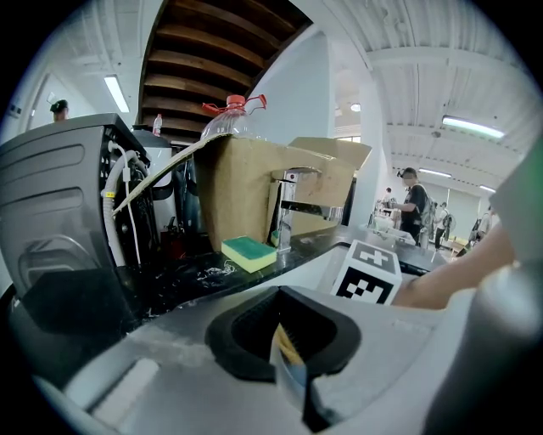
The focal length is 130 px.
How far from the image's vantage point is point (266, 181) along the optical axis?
26.6 cm

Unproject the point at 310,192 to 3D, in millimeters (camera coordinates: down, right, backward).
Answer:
(-80, 105, -361)

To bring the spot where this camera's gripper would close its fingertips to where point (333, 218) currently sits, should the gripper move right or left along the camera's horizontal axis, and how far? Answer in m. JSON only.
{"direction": "right", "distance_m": 0.079}

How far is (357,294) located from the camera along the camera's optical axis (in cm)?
10.7

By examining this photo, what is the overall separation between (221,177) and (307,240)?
27.7 centimetres

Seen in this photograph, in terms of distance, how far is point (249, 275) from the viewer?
18.2 centimetres

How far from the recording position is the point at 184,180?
3.650ft

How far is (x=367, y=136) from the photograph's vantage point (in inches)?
44.36

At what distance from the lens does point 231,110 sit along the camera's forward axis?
0.334 metres

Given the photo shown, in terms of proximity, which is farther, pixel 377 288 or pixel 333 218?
pixel 333 218

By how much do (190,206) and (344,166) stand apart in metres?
1.232

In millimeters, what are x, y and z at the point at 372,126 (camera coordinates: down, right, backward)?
(-1083, 1137, -1058)

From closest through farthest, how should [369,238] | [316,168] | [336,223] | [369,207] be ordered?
[316,168] → [369,238] → [336,223] → [369,207]

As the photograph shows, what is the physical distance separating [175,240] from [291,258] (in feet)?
2.267

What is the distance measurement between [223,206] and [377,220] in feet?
4.249

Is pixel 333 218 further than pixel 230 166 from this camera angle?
No

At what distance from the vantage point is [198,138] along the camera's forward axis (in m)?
1.630

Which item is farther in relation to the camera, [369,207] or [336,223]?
[369,207]

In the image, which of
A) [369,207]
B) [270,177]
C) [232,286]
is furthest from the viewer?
[369,207]

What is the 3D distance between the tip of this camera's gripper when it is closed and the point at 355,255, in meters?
0.085

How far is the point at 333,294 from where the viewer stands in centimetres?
12.2

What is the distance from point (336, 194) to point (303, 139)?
1.981 ft

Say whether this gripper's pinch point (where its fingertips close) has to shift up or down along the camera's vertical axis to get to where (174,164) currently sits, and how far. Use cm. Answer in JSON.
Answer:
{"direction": "up", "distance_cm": 13.3}

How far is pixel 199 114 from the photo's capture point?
4.005ft

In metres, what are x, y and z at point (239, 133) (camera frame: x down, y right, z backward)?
(-0.254, -0.102, -0.330)

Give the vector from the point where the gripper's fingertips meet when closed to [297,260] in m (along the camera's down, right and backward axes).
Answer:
(0.027, 0.038, -0.136)

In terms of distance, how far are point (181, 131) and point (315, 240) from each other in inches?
85.39
